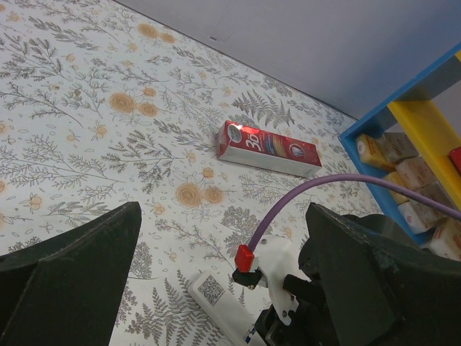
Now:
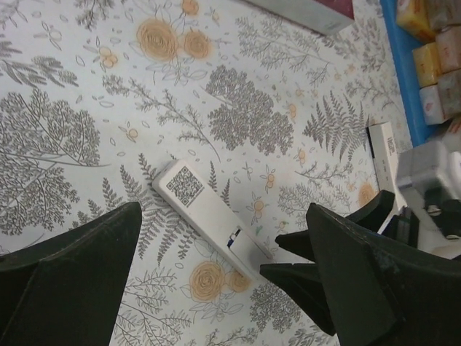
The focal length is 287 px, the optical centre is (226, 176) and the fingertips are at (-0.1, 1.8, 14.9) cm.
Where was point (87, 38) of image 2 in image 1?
[147, 198]
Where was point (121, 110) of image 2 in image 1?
[166, 240]
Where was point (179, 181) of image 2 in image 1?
[207, 285]
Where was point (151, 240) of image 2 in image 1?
[186, 337]
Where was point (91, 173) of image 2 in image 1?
[145, 283]
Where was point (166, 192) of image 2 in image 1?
[197, 294]
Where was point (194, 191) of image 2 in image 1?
[217, 294]
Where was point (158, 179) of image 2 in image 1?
[191, 285]
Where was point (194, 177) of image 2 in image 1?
[217, 283]
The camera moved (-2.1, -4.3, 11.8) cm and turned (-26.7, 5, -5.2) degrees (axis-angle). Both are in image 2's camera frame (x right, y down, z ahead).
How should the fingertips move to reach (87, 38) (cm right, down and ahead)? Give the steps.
Same point in image 1: (147, 198)
Lens distortion: small
Without the rotation = (147, 198) rotated by (26.7, -5, 5.2) degrees = (116, 47)
Shift in x = 116 − 87 = 29 px
Pixels from centre = 116 − 226 = -110 px
Depth = (focal length × move right − pixels from centre × move ahead) ÷ shift = (287 × (-2.1) − (-110) × 11.8) ÷ 29 = (-602.7 − (-1298)) ÷ 29 = 695.3 ÷ 29 = 24.0 cm
Right of the camera ≈ -11.9 cm
Down from the camera ≈ -11.7 cm
From the fingertips = (right, down, depth) − fingertips = (-11.9, -11.7, 24.0) − (-0.1, 1.8, 14.9) = (-11.8, -13.5, 9.1) cm
If I closed now, would that point be between the fingertips? no
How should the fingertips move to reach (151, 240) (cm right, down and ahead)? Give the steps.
Same point in image 1: (186, 337)
Lens distortion: small
Without the rotation = (186, 337) rotated by (26.7, -5, 5.2) degrees = (159, 186)
Shift in y = 186 − 240 = -54 px
Pixels from centre = 186 − 176 = 10 px
Depth = (focal length × move down − pixels from centre × move ahead) ÷ shift = (287 × (-4.3) − 10 × 11.8) ÷ (-54) = (-1234.1 − 118) ÷ (-54) = -1352.1 ÷ (-54) = 25.0 cm
Right of the camera = (x − centre x) × depth ÷ focal length = (151 − 226) × 25.0 ÷ 287 = -6.5 cm
Down from the camera = (y − centre y) × depth ÷ focal length = (240 − 176) × 25.0 ÷ 287 = 5.6 cm
From the fingertips = (right, down, depth) − fingertips = (-6.5, 5.6, 25.0) − (-0.1, 1.8, 14.9) = (-6.4, 3.8, 10.1) cm
If I closed now, would that point be between the fingertips? no
